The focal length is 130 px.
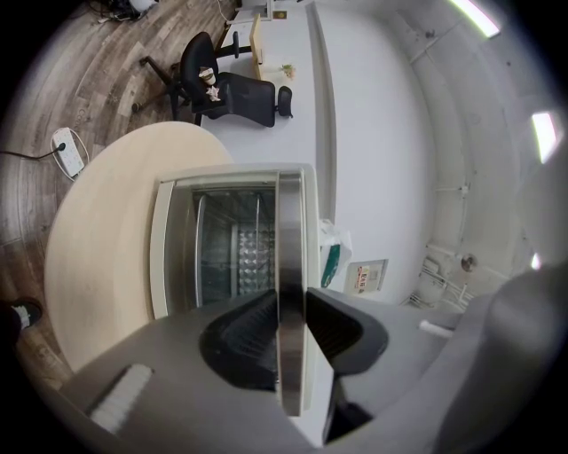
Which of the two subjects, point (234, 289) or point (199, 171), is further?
point (234, 289)

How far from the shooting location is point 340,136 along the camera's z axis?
3.378ft

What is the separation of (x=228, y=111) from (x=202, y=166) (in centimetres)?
77.6

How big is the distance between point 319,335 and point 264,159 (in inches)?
51.38

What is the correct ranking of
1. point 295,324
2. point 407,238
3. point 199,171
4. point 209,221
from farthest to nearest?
point 407,238, point 209,221, point 199,171, point 295,324

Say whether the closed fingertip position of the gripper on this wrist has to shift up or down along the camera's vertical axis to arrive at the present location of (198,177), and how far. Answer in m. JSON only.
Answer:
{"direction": "up", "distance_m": 0.123}

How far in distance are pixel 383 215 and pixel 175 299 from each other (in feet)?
5.191

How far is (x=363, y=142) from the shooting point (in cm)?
104.3

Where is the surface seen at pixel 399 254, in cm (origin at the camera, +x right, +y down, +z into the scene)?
(135.6, 34.5, 130.7)

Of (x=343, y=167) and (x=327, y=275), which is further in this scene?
(x=343, y=167)

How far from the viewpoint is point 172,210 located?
183 millimetres

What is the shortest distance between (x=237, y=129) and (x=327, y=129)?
0.873 meters

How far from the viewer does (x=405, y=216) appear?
1.214m

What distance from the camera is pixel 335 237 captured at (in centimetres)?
22.0

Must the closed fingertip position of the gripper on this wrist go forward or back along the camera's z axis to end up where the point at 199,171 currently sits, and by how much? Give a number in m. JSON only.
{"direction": "forward", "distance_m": 0.056}

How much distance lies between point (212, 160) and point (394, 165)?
5.238 feet

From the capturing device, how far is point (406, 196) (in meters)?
1.169

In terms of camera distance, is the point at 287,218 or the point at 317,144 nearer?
the point at 287,218

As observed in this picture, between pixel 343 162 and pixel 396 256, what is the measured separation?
1.246 metres

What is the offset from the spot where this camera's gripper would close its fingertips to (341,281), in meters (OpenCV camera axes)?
(0.579, 0.544, 1.213)

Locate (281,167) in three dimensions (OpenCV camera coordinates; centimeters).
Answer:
(-0.7, -8.0, 17.2)

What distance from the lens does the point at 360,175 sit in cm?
110.4

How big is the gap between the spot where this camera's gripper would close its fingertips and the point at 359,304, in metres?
0.057

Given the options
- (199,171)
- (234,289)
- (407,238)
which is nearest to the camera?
(199,171)

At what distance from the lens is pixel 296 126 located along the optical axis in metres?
1.104

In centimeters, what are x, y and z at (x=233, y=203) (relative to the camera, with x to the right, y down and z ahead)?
(-10.2, -4.4, 24.8)

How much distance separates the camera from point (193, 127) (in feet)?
0.786
